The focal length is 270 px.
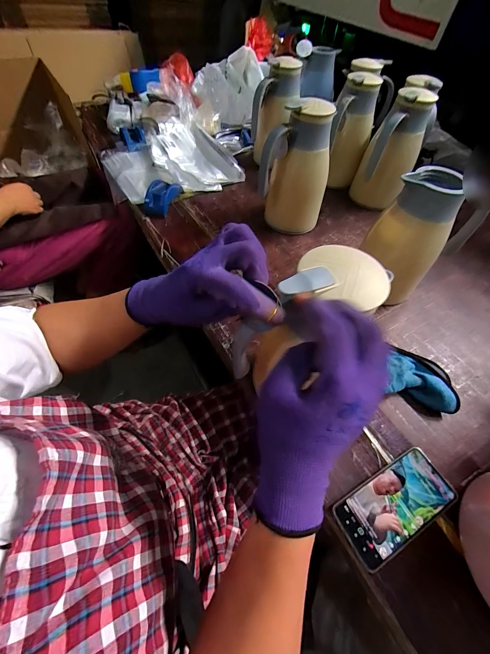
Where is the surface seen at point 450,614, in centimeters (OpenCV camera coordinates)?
(24.5, 34.1, 32.0)

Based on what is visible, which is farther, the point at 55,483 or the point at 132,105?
the point at 132,105

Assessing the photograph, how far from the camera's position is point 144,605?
8.07 inches

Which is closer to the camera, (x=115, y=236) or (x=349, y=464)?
(x=349, y=464)

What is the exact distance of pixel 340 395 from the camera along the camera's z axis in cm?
16.9

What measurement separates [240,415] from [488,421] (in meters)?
0.419

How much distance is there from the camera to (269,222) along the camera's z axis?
68.7cm

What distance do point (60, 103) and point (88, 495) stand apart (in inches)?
71.71

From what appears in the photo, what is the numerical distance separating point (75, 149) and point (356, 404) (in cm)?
168.0

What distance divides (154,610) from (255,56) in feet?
4.909

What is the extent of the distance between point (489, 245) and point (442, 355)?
42.6cm

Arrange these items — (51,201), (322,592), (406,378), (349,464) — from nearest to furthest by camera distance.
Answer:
(349,464), (406,378), (322,592), (51,201)

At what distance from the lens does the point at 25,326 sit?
304mm

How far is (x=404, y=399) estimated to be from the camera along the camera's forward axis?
0.461m

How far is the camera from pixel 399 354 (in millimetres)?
478

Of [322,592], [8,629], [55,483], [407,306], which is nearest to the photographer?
[8,629]

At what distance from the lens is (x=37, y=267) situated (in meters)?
0.802

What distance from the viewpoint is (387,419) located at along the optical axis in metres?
0.438

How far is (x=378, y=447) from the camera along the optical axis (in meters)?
0.412

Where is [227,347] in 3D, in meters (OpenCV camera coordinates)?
(-0.033, 0.038, 0.496)

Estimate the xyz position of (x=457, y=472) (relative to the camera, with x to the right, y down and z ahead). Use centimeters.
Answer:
(31.6, 21.6, 39.9)

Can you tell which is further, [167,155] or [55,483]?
[167,155]

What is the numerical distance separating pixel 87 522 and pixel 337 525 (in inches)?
11.81
